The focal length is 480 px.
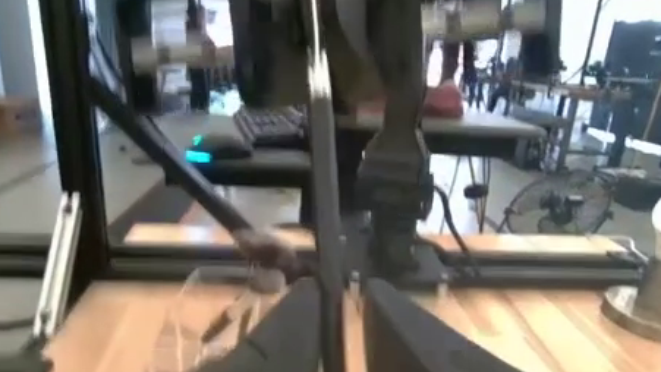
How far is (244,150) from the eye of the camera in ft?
2.925

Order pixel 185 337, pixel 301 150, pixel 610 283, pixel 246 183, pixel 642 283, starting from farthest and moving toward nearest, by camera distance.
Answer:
1. pixel 301 150
2. pixel 246 183
3. pixel 610 283
4. pixel 642 283
5. pixel 185 337

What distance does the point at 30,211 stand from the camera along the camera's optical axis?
2815 mm

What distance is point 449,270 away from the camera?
594 millimetres

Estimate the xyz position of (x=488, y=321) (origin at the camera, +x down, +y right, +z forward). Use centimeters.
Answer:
(14.9, 17.2, 52.1)

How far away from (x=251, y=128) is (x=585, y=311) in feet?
2.296

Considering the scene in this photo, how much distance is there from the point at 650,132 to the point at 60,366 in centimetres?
474.6

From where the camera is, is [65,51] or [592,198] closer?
[65,51]

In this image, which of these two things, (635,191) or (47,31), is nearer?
(47,31)

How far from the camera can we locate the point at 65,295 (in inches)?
18.27

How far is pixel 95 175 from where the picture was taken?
19.77 inches

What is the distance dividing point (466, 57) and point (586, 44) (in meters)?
4.901

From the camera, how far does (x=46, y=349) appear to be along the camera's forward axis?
41.0 cm

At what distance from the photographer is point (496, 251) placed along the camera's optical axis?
26.55 inches

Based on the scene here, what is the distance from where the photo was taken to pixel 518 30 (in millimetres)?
194

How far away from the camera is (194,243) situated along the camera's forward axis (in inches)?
24.15

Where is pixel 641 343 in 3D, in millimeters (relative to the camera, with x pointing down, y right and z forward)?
(165, 324, 505)

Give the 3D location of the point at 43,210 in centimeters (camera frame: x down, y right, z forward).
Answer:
(15.0, -180.8, 285.6)

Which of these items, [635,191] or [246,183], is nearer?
[246,183]

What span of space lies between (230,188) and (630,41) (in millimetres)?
4420

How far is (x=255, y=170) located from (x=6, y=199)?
2.881 m

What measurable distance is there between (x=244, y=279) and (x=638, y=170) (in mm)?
4336

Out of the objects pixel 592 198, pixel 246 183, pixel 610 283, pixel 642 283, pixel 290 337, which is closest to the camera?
pixel 290 337
